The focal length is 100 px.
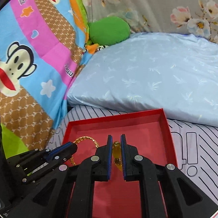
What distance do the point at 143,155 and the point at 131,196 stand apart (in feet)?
0.307

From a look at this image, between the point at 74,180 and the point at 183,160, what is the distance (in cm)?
20.9

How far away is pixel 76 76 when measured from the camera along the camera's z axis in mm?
450

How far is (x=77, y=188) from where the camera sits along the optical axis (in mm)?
45

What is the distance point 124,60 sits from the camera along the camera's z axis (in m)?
0.422

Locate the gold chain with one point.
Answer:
(86, 139)

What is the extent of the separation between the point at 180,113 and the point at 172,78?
0.426ft

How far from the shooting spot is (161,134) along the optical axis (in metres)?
0.210

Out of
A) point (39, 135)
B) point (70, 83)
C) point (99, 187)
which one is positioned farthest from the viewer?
point (70, 83)

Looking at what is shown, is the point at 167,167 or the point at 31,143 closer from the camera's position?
the point at 167,167

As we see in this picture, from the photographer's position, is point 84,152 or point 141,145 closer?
point 141,145

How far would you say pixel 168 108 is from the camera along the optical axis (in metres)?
0.217

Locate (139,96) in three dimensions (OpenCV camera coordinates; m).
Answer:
(0.080, -0.032, 0.261)

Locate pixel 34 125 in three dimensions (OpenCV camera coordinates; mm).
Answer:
(-244, 50, 272)

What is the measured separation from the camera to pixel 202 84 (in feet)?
0.710

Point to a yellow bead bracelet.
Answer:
[117,151]

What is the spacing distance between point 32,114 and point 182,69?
1.760 ft

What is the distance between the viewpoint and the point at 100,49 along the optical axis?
65.5 centimetres

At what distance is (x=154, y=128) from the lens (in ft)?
0.745
